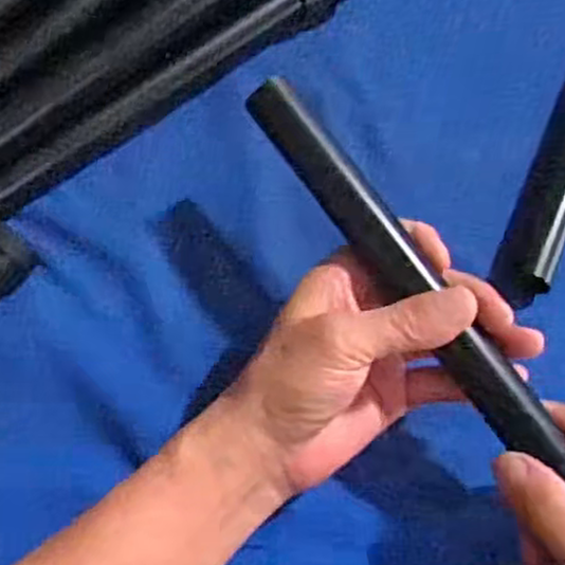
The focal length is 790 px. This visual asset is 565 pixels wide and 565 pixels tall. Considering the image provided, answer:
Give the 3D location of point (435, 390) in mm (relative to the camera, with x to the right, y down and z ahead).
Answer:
(73, 52, 381)

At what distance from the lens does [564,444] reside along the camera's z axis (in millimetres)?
344

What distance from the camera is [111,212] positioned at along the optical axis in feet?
1.37

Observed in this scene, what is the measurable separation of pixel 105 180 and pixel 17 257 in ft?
0.20

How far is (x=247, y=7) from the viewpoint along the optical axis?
0.43 meters

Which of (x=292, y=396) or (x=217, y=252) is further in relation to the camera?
(x=217, y=252)

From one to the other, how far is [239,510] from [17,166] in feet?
0.67

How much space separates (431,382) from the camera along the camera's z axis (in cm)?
38.1

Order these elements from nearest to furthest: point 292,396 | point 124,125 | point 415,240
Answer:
point 292,396 → point 415,240 → point 124,125

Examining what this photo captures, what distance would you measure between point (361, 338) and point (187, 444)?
90 mm

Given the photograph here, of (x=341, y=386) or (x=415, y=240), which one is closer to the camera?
(x=341, y=386)

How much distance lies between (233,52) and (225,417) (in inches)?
8.32

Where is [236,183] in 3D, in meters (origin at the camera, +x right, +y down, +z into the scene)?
(-0.026, -0.055, 0.438)

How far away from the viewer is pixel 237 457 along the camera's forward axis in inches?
13.53

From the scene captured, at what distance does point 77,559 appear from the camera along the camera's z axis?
327mm

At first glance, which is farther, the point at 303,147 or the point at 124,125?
the point at 124,125

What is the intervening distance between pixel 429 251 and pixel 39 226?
0.20 metres

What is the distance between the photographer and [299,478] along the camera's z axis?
0.36 meters

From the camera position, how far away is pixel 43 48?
0.40 meters

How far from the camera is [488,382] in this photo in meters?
0.35

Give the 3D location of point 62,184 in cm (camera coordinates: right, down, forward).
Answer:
(-11.6, -5.1, 40.9)

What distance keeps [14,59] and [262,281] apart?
170mm

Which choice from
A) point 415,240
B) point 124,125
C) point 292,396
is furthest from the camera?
point 124,125
